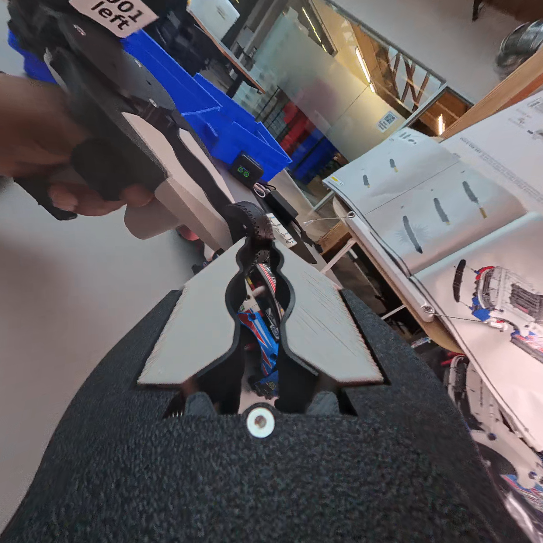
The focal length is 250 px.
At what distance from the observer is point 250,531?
4.0 centimetres

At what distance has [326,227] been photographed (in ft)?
13.885

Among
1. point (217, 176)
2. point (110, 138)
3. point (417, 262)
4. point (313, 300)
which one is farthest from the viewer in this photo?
point (417, 262)

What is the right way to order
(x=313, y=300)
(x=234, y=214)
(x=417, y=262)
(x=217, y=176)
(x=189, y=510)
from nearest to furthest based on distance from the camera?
(x=189, y=510) < (x=313, y=300) < (x=234, y=214) < (x=217, y=176) < (x=417, y=262)

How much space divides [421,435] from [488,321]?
0.389 meters

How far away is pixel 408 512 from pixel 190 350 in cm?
5.7

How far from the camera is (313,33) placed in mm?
4454

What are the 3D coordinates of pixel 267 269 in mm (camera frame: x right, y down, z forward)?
(-7, -3, 304)

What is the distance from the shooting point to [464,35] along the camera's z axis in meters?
3.136

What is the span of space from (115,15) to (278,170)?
0.682 metres

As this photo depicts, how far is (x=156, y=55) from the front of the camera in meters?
0.503

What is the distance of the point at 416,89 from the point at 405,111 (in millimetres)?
330

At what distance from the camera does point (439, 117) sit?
3684 millimetres

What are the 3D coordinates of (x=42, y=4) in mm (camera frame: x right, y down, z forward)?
(-118, -138, 118)

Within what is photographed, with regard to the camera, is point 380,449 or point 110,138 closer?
point 380,449

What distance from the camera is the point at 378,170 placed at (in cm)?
45.0

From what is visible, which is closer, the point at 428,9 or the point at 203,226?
the point at 203,226

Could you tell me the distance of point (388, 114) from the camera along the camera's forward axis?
146.63 inches

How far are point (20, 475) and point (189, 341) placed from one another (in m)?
0.151

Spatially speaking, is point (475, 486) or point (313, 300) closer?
point (475, 486)

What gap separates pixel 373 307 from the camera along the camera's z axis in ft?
10.481

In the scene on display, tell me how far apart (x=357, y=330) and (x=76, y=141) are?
17.4 cm

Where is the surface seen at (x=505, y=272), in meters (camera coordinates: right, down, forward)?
(0.320, 0.000, 0.349)
